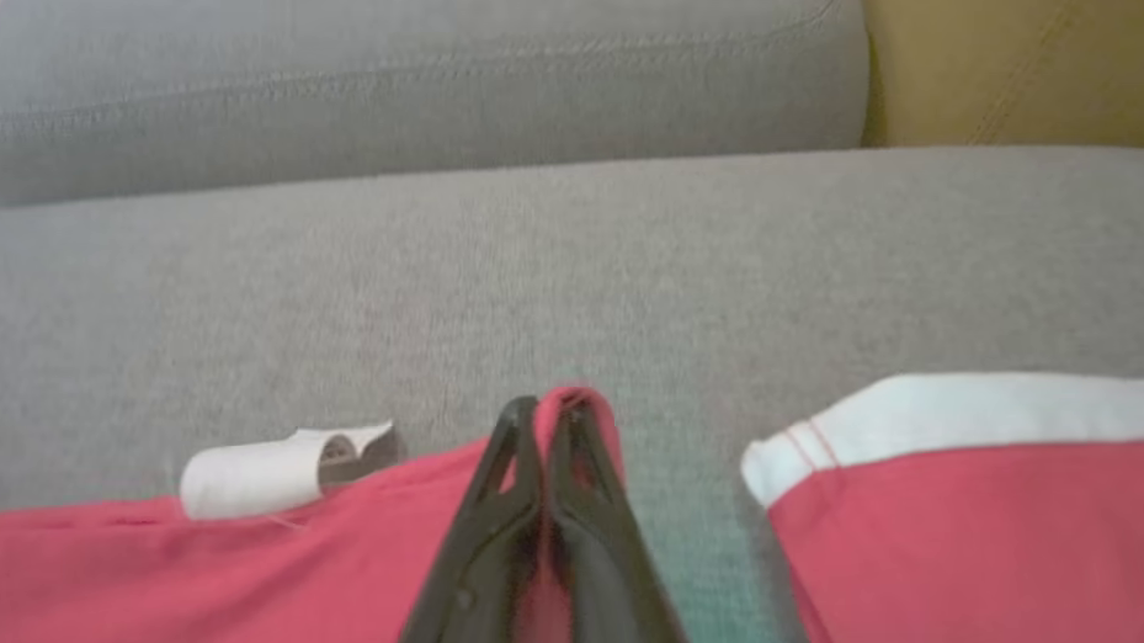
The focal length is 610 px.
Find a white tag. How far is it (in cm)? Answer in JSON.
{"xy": [265, 472], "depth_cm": 14.5}
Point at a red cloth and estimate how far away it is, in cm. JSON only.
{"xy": [54, 614], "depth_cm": 13.9}
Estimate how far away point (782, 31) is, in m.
0.30
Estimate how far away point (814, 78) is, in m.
0.32
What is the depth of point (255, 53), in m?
0.31
